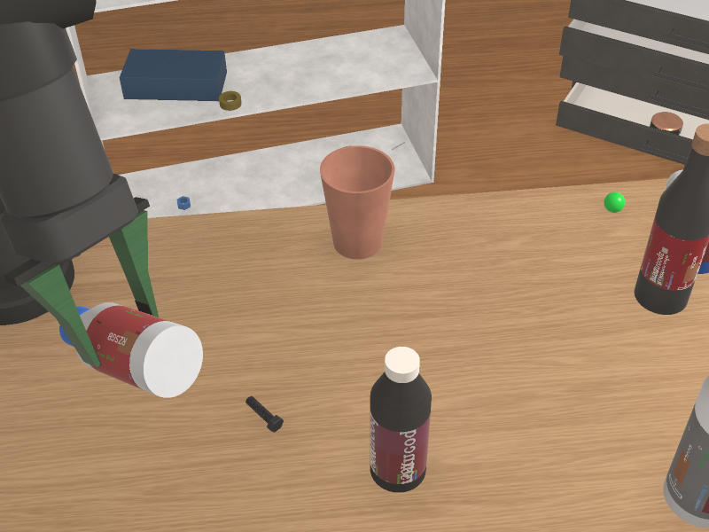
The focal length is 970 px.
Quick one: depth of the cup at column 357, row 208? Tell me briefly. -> The depth is 108.7 cm.
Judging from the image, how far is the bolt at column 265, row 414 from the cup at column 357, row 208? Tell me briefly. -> ~25.5 cm
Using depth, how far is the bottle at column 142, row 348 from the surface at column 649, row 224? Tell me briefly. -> Around 76.3 cm.
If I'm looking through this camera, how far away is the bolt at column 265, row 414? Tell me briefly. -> Somewhere near 98.4 cm.
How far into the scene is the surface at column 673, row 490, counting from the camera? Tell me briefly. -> The depth is 90.2 cm.
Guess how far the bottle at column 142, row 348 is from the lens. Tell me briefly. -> It's 62.9 cm away.
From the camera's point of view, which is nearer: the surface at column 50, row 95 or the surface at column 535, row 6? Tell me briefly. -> It looks like the surface at column 50, row 95 is nearer.
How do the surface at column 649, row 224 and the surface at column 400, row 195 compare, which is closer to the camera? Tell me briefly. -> The surface at column 649, row 224 is nearer the lens.
